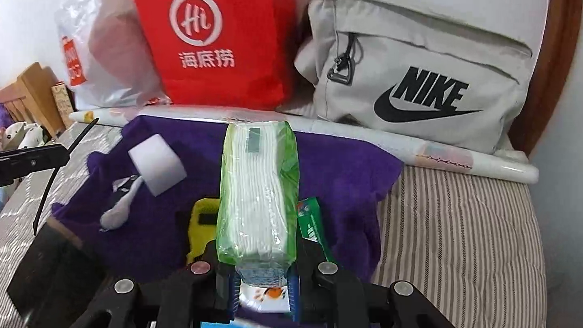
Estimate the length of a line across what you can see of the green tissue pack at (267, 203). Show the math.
Physical span: about 2.6 cm
Edges: (220, 202), (297, 205)
Span in the image = sqrt((297 - 220)^2 + (205 - 202)^2) = 77 px
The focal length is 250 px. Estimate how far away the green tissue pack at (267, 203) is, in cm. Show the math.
Distance = focal length * physical span / span in the image = 250 * 2.6 / 77 = 8.4 cm
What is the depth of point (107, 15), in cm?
30.9
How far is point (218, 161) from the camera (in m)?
0.31
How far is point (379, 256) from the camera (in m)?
0.18
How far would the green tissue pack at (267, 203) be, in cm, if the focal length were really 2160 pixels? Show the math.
Distance = focal length * physical span / span in the image = 2160 * 2.6 / 77 = 72.9 cm
